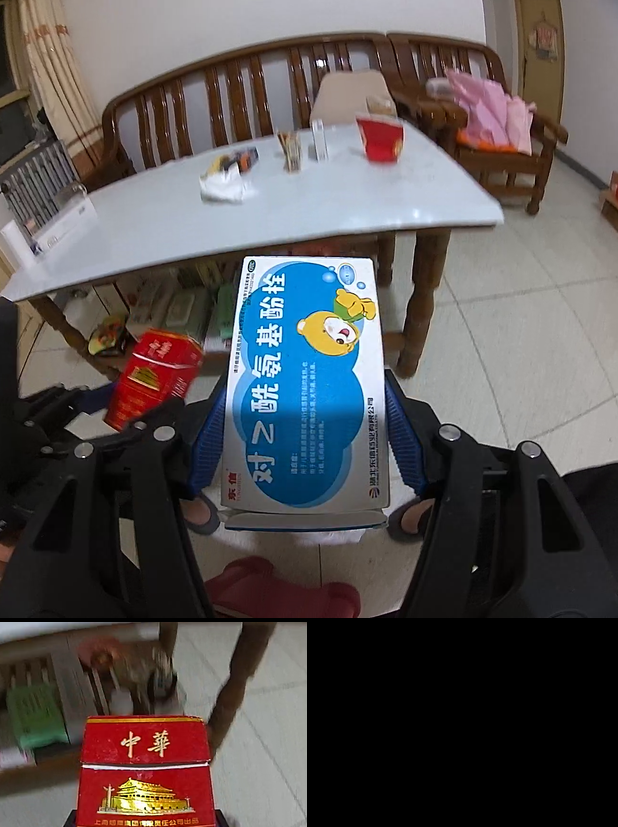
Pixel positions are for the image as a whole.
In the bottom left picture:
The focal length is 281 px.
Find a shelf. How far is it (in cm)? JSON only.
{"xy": [44, 763], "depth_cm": 53.1}
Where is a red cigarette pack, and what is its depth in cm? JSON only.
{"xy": [144, 817], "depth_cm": 10.4}
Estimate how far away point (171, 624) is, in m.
0.286
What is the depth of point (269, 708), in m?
0.937
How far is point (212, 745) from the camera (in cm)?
66.4
